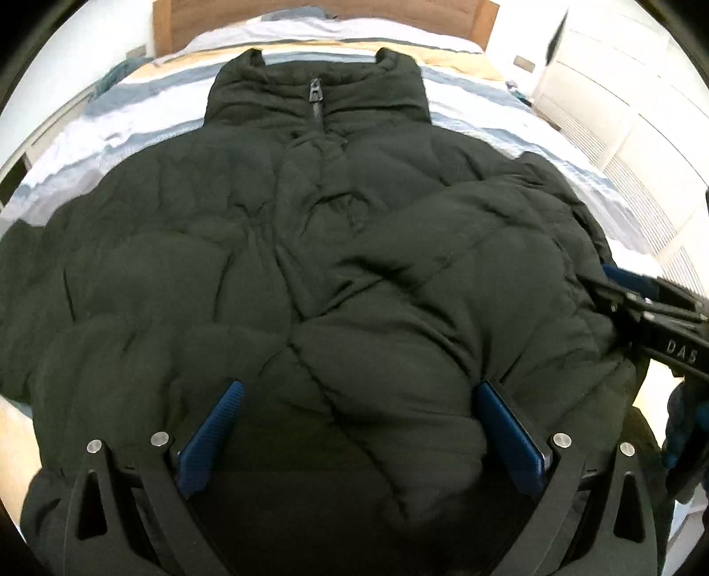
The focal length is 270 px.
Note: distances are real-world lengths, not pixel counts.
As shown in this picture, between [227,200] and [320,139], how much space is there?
104 mm

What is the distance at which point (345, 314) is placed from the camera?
0.116 metres

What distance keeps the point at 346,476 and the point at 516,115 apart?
0.842 metres

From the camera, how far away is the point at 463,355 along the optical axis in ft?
0.342

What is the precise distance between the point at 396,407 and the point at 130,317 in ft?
0.432

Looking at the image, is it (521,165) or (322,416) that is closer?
(322,416)

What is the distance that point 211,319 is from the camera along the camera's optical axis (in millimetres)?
117

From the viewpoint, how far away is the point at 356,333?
0.108 metres

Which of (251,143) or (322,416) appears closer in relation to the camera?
(322,416)

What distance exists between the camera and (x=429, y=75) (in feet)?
1.919

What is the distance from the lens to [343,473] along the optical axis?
7.4 centimetres

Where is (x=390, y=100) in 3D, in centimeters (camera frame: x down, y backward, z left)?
(-23.2, -25.3, -3.6)

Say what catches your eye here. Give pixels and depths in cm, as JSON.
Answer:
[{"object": "padded sleeve", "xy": [479, 231], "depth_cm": 12.7}]

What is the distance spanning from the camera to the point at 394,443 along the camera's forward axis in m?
0.081

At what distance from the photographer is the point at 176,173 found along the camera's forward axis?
0.559ft

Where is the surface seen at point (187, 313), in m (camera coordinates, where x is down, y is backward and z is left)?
(0.006, -0.115, 0.084)

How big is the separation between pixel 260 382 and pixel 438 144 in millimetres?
233

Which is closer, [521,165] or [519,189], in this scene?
[519,189]
